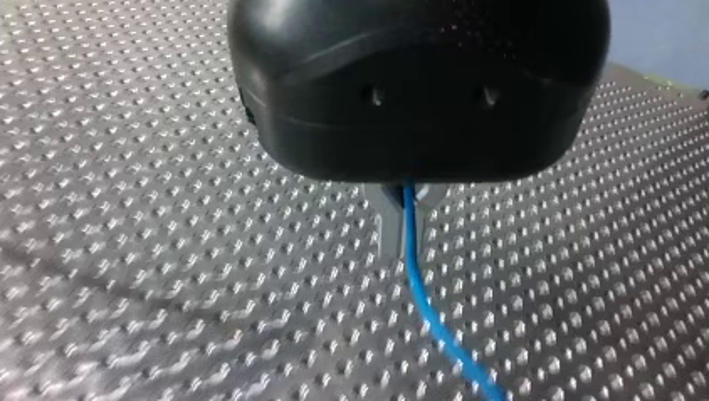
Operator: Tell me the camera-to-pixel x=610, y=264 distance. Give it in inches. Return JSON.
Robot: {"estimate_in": 14.9}
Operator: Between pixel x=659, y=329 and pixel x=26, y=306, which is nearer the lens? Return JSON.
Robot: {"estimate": "pixel x=26, y=306"}
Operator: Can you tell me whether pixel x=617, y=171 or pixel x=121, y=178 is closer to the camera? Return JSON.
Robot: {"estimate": "pixel x=121, y=178"}
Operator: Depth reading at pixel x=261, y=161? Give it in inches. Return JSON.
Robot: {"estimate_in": 14.6}
